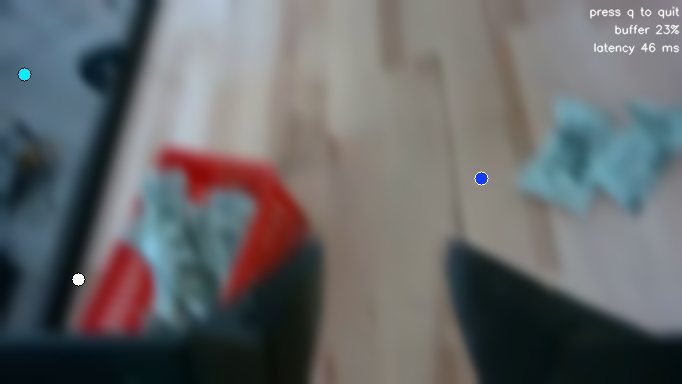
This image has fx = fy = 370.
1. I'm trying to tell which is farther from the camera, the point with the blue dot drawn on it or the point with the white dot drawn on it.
The point with the white dot drawn on it
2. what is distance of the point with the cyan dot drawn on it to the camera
123.0 inches
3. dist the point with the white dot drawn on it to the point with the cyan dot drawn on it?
149.7 inches
